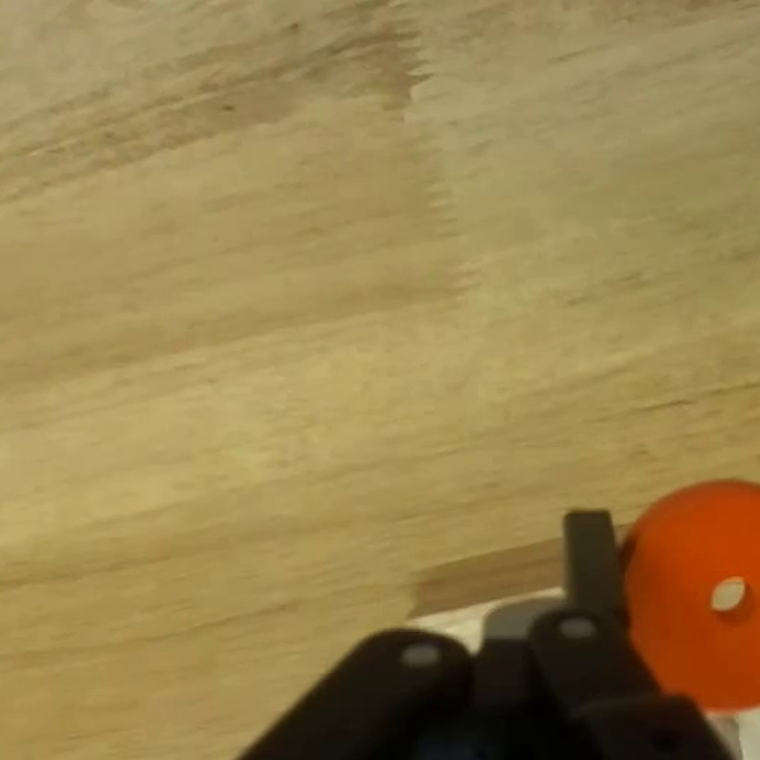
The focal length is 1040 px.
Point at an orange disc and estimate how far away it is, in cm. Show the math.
Location: (733, 587)
Edge pixels: (719, 482), (748, 708)
Span in the image = √((748 − 719)² + (708 − 482)²) = 228 px
Actual span ≈ 3.5 cm
Distance from the camera = focal length × actual span ÷ span in the image = 1040 × 3.5 ÷ 228 = 16.0 cm
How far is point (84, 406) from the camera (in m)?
0.258
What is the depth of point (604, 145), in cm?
23.6
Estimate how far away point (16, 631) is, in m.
0.268
